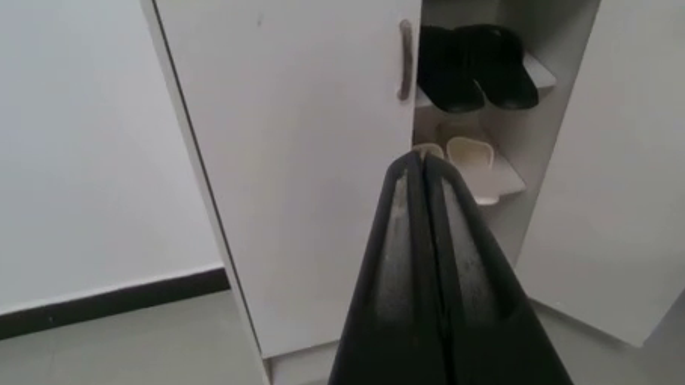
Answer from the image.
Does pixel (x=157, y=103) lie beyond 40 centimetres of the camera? Yes.
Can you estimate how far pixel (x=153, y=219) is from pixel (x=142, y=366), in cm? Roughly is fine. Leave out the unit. 29
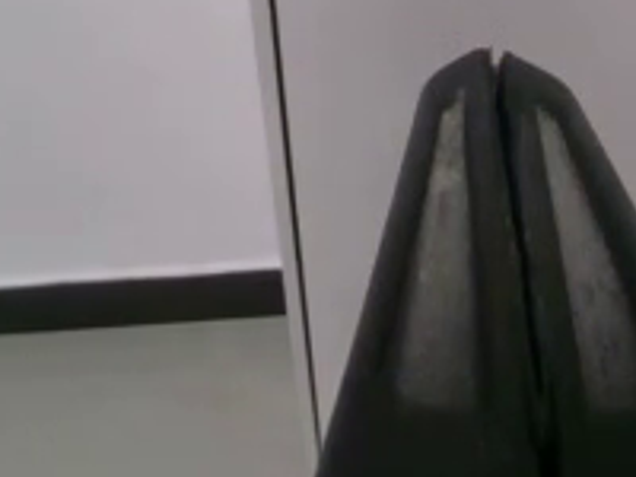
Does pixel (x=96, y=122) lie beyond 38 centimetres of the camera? Yes.
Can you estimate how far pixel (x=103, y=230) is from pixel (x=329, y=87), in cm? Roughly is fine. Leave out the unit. 53
